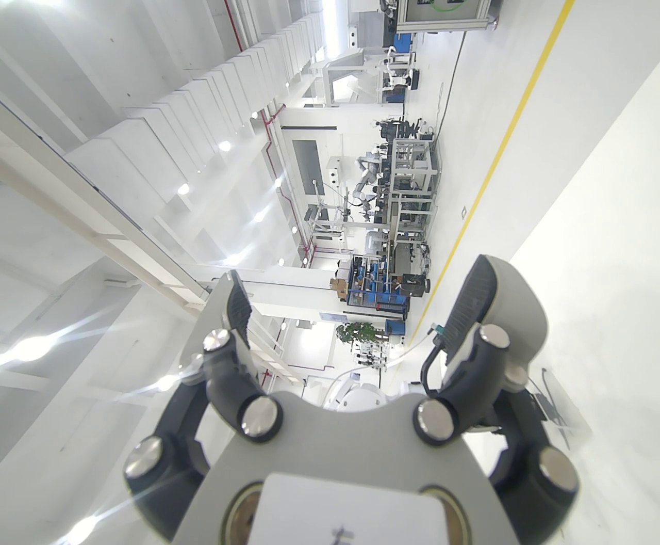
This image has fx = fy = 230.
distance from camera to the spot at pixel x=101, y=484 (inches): 173
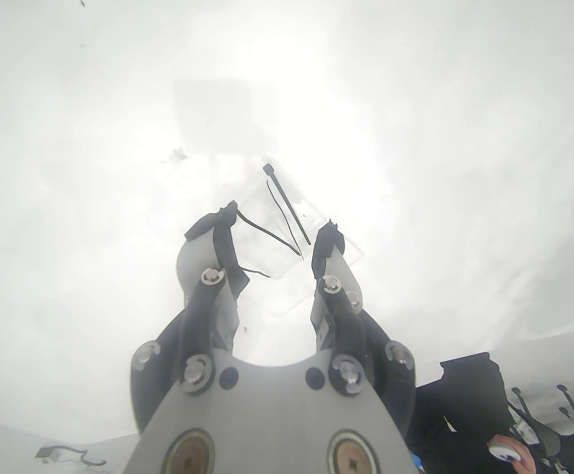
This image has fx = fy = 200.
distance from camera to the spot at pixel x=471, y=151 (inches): 6
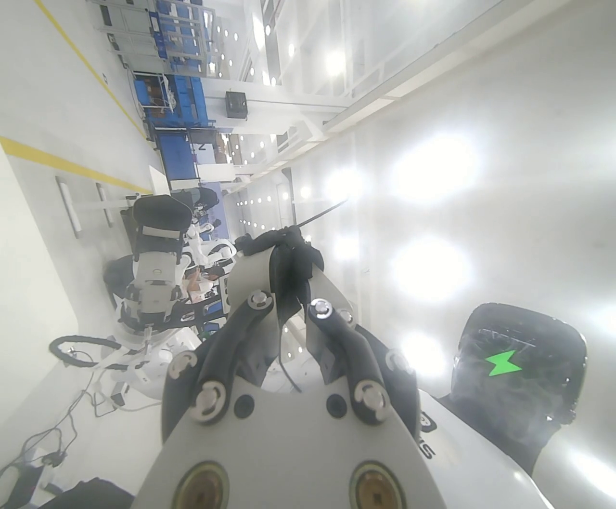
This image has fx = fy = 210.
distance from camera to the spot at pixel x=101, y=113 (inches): 109
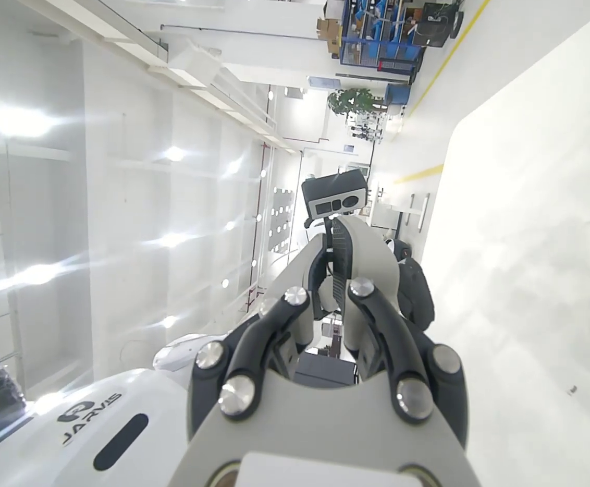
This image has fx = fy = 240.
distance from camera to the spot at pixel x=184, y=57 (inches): 182
